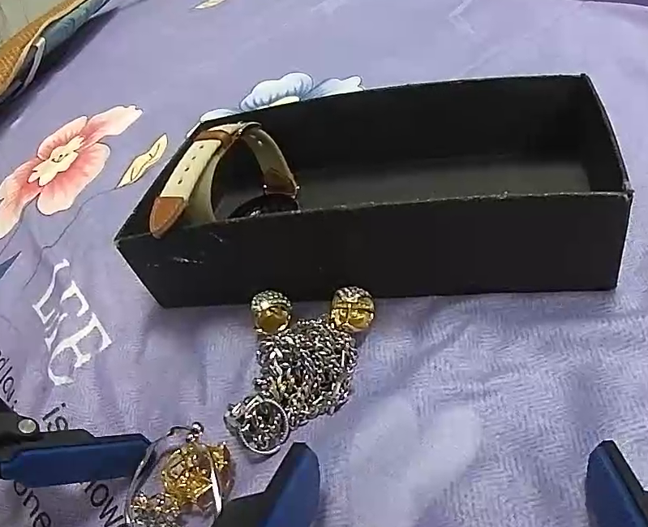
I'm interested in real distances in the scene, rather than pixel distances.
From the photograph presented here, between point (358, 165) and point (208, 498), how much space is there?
0.171m

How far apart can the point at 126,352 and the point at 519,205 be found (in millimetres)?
175

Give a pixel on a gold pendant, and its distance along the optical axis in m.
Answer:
[193, 468], 0.155 m

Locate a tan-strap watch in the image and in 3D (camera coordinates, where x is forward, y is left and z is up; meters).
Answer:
(209,176), at (0.194, 0.046, 0.035)

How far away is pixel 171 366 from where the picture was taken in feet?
0.654

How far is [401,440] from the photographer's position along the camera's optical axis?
0.140 m

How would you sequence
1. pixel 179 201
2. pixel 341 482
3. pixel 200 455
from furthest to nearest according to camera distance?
pixel 179 201, pixel 200 455, pixel 341 482

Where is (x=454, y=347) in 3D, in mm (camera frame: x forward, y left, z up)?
(159, -43, -27)

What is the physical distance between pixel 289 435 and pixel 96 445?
0.071 meters

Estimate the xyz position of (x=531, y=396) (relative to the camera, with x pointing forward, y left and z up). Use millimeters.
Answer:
(135, -61, -39)

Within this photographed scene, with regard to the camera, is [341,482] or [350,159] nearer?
[341,482]

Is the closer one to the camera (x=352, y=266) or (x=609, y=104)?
(x=352, y=266)

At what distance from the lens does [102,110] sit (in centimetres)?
43.6

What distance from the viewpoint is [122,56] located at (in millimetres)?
543

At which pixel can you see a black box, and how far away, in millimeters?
[412, 265], 170 millimeters

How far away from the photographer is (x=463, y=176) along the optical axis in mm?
224

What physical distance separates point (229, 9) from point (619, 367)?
0.591 m

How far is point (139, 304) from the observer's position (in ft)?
0.757

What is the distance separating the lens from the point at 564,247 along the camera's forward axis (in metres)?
0.147

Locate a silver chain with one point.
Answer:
(306,371)

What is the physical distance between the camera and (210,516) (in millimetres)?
145
